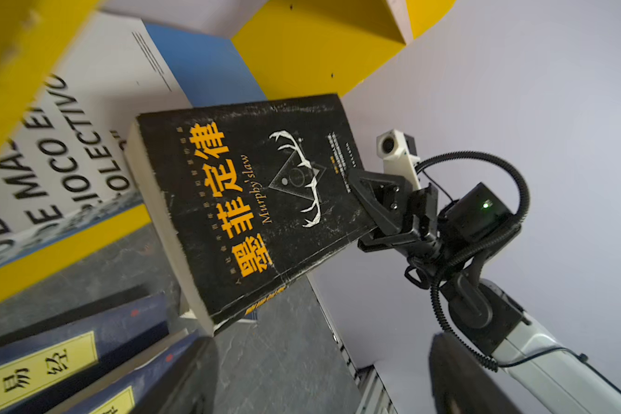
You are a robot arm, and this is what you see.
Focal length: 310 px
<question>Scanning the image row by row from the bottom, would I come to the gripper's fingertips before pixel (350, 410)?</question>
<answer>No.</answer>
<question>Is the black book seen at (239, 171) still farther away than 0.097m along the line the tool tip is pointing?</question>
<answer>Yes.</answer>
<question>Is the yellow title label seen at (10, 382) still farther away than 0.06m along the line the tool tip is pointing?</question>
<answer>Yes.</answer>
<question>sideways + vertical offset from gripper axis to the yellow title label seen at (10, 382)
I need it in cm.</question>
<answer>left by 25.4, then down by 17.2</answer>
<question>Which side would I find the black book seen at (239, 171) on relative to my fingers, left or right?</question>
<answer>left</answer>
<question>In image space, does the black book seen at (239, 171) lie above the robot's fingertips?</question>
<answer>Yes.</answer>
